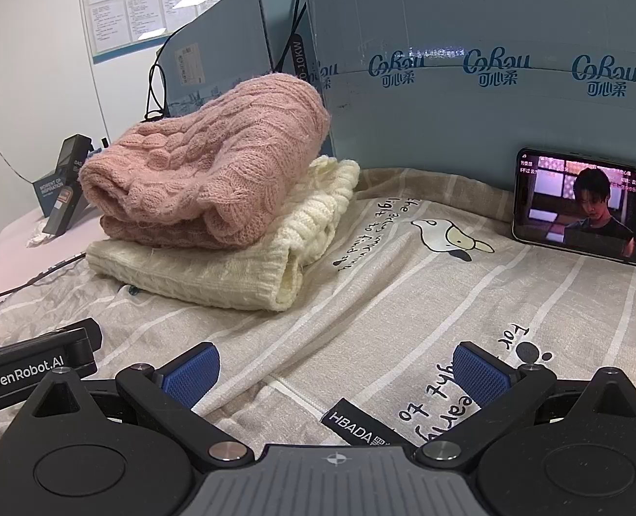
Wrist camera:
### What's the range from the camera to the small black HBADA label seen at <361, 426>?
139 mm

### Let me know the depth of the spot at pixel <260, 432>.
145 mm

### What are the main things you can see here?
Folded knitwear, a phone, printed fabric, a large box, black labels, and a gripper.

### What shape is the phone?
It is a flat rectangle with rounded corners.

### Give an estimate of the distance between the phone seen at <605, 212> and the small black HBADA label seen at <361, 426>.
215 mm

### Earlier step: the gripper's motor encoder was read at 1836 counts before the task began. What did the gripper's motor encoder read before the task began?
The encoder read 1836 counts.

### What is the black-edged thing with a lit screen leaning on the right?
It is a phone showing a video or picture of a person.

